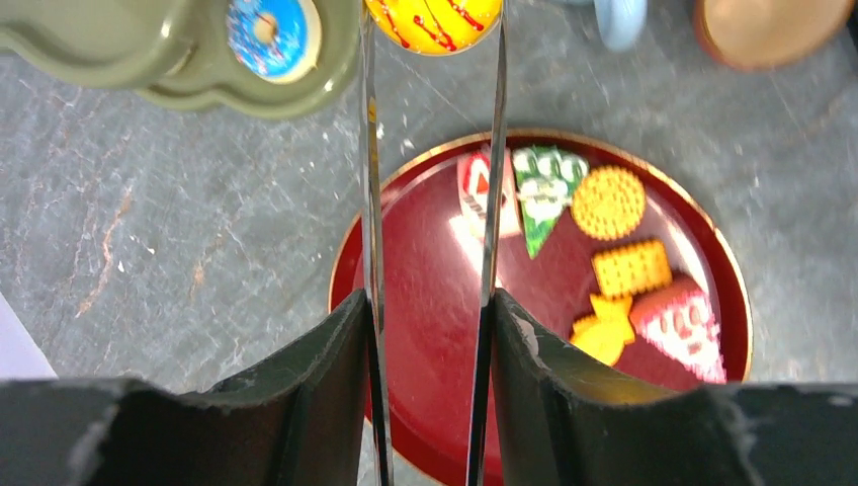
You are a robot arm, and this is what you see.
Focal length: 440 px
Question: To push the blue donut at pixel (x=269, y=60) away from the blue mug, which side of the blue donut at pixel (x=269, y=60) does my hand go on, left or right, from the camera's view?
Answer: right

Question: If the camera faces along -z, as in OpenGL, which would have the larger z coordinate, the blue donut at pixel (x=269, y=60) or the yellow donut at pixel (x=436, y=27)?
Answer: the yellow donut

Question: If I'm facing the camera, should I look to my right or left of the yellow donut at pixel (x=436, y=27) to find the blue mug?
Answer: left

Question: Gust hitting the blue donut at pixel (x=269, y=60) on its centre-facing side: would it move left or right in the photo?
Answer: left

